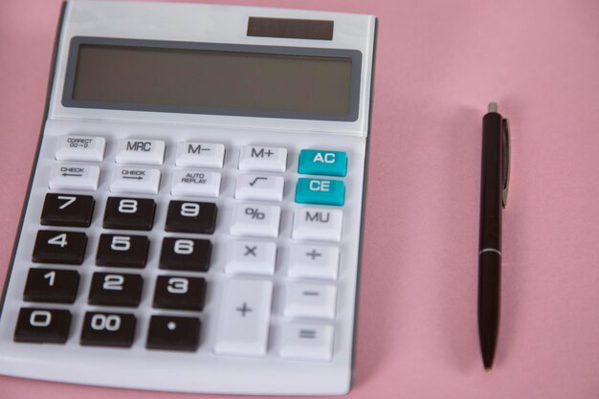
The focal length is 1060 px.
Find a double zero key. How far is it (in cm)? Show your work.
Pixel: (108, 329)
Edge pixels: (81, 330), (134, 328)
Size in pixels = sqrt((134 - 81)^2 + (330 - 328)^2) = 53 px
Physical size: about 2.3 cm
Distance from the camera = focal length * physical size / size in pixels = 1060 * 2.3 / 53 = 46.0 cm
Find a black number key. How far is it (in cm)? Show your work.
Pixel: (51, 285)
Edge pixels: (25, 287), (77, 284)
Size in pixels = sqrt((77 - 25)^2 + (287 - 284)^2) = 52 px
Physical size: about 2.3 cm
Distance from the camera = focal length * physical size / size in pixels = 1060 * 2.3 / 52 = 46.9 cm
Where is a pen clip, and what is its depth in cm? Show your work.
Pixel: (506, 161)
Edge pixels: (504, 207), (506, 119)
Size in pixels = sqrt((506 - 504)^2 + (207 - 119)^2) = 88 px
Physical size: about 4.3 cm
Distance from the camera = focal length * physical size / size in pixels = 1060 * 4.3 / 88 = 51.8 cm
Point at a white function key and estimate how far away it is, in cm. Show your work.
Pixel: (244, 318)
Edge pixels: (237, 354), (251, 280)
Size in pixels = sqrt((251 - 237)^2 + (354 - 280)^2) = 75 px
Physical size: about 3.2 cm
Distance from the camera = focal length * physical size / size in pixels = 1060 * 3.2 / 75 = 45.2 cm
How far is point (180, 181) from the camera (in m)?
0.488
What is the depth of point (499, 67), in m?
0.553
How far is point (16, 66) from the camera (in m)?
0.559
